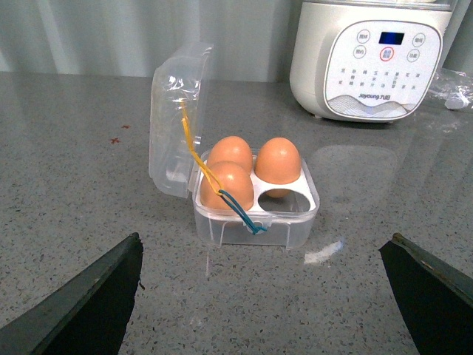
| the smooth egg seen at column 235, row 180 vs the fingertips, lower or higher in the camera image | higher |
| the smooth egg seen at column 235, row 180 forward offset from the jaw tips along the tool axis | 10.9 cm |
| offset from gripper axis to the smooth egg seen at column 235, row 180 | left: 0.9 cm; down: 3.7 cm |
